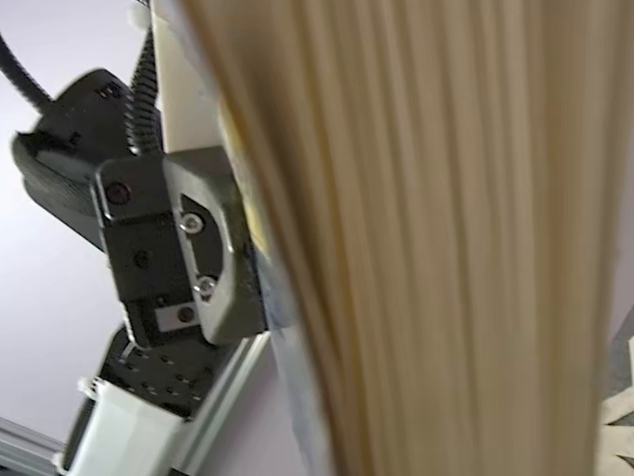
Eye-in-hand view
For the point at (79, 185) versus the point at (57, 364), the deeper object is the point at (57, 364).
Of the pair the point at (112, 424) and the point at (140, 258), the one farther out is the point at (112, 424).
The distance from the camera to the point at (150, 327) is 28.3cm.
